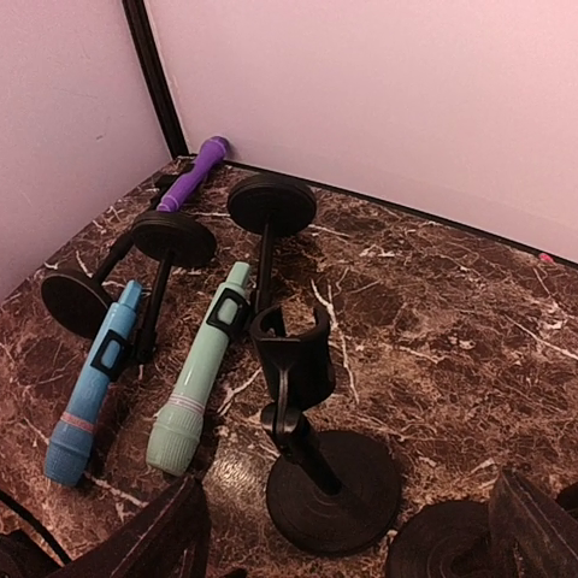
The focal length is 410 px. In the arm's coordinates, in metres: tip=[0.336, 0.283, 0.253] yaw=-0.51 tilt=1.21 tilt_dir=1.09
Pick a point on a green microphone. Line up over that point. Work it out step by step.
Green microphone: pixel (174, 440)
Going straight down, the gripper lands at: (370, 573)
Offset right in the picture ~ -0.165 m
Offset up in the picture ~ 0.099 m
Picture right, in the arm's axes = (cos(yaw), sin(yaw)) = (cos(-0.51), sin(-0.51)) = (0.873, -0.488)
Picture up, in the arm's axes = (-sin(yaw), cos(yaw)) = (0.488, 0.873)
Move = offset right * picture right + offset up * picture up = -0.165 * (0.873, -0.488) + 0.099 * (0.488, 0.873) = (-0.096, 0.167) m
Goal = tip + move = (0.336, 0.283) + (-0.096, 0.167) = (0.240, 0.450) m
Length of the move = sqrt((-0.096)**2 + 0.167**2) = 0.193 m
Lined up to begin with (within 0.02 m)? 0.193 >= 0.02, so no
